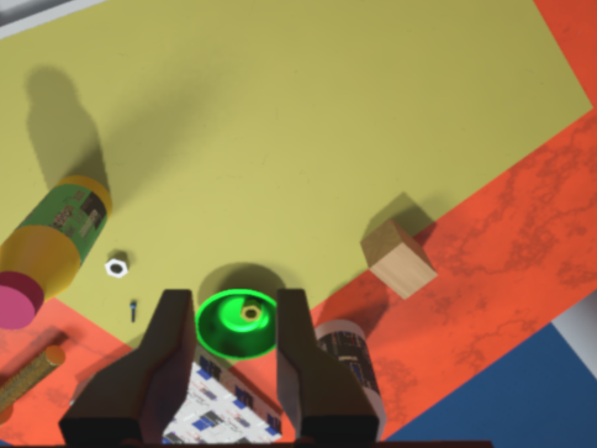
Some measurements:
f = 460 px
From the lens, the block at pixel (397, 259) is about 0.345 meters away.
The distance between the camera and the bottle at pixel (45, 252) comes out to 0.258 meters.
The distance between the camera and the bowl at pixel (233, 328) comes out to 0.412 meters.
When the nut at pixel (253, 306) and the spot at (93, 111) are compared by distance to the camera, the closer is the spot at (93, 111).
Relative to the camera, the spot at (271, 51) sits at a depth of 0.302 meters.
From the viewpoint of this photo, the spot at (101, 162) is 0.331 meters away.
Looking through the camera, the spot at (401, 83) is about 0.319 meters away.
